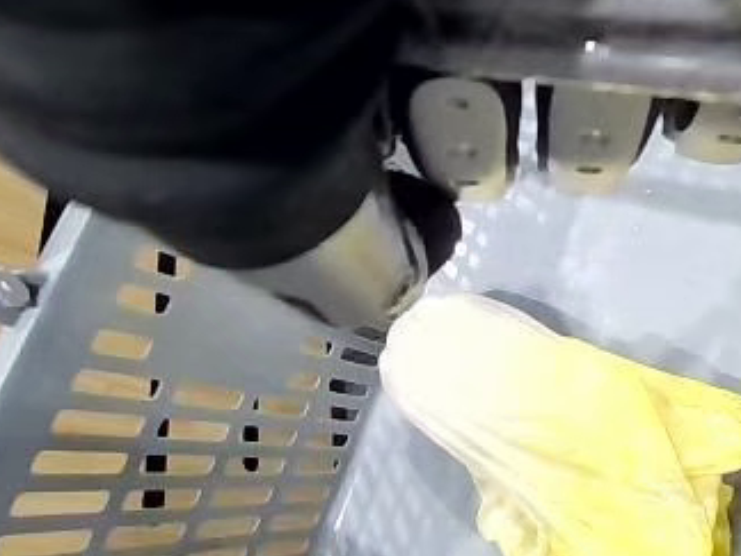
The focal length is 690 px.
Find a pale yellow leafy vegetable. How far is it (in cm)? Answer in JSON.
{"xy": [572, 465], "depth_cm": 28.9}
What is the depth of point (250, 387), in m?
0.31
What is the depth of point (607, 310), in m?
0.35
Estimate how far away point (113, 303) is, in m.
0.25
